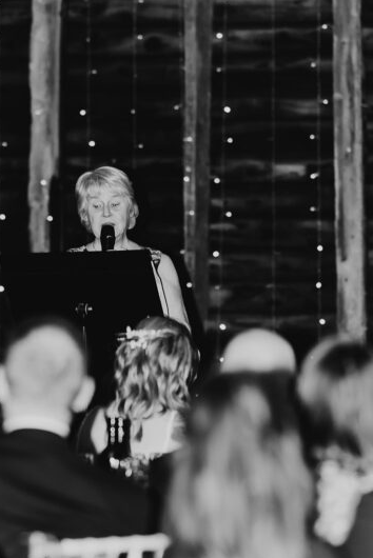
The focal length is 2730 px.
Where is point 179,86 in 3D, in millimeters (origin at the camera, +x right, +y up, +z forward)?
(-35, 978, 13854)

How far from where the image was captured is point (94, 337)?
9.25 m

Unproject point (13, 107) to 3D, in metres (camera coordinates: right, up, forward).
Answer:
(-0.89, 0.88, 13.99)

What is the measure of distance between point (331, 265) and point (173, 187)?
35.2 inches

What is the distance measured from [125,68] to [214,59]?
0.46 meters

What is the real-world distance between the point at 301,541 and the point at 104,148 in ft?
33.0

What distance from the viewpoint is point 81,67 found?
13.9 metres

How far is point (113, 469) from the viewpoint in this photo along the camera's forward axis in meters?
7.68

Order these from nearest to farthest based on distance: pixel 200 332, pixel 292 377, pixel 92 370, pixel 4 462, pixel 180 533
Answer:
pixel 180 533
pixel 4 462
pixel 292 377
pixel 92 370
pixel 200 332

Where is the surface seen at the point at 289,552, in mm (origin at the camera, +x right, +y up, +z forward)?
(146, -388, 3876)

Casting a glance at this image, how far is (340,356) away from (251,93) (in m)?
8.51

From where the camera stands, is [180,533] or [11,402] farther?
[11,402]

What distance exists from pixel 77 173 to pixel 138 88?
1.74ft

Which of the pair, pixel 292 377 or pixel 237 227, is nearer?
pixel 292 377

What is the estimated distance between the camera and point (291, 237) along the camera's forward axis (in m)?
13.8

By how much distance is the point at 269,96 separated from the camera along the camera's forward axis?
1379 centimetres

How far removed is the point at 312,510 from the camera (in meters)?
4.05

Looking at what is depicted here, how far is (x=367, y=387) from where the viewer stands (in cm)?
531

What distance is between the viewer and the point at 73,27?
1391 cm

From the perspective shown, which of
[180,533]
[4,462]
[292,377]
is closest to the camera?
[180,533]

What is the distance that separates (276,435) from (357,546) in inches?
43.0

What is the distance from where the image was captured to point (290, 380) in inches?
285

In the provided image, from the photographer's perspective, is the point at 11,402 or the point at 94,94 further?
the point at 94,94
